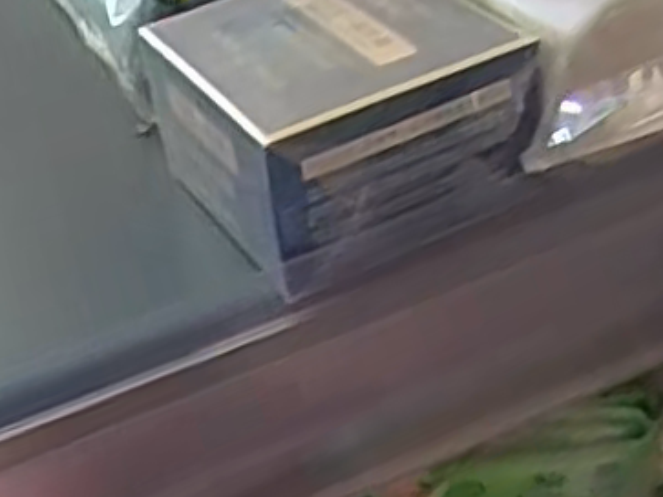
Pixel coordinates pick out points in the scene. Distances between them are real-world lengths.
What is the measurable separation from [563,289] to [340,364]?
0.198ft

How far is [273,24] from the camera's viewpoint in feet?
0.948

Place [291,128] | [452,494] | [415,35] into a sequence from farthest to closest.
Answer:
[452,494] → [415,35] → [291,128]

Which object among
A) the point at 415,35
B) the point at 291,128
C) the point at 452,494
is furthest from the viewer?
the point at 452,494

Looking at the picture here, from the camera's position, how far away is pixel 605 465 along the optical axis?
1.666 feet

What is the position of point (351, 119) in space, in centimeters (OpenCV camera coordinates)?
(0.4, -2.7, 25.6)

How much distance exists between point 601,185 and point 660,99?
0.131 ft

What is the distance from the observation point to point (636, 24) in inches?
10.96

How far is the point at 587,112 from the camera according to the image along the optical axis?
0.886 ft

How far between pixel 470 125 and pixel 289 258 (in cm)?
5.1

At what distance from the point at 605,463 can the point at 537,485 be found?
3.0cm

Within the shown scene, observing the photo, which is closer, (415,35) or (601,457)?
(415,35)

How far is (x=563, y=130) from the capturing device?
0.890 ft

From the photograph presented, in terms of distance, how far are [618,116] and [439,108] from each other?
0.039 metres

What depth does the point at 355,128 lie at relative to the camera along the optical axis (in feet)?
0.841

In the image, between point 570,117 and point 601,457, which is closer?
point 570,117

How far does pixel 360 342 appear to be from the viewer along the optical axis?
0.925ft

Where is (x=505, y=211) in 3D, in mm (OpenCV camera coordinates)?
(41, -9, 289)

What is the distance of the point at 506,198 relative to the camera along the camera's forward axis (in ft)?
0.939

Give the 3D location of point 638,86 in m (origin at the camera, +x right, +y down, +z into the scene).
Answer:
(0.067, -0.035, 0.266)

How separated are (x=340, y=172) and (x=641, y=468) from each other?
302 mm

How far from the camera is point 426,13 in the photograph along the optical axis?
28.6cm
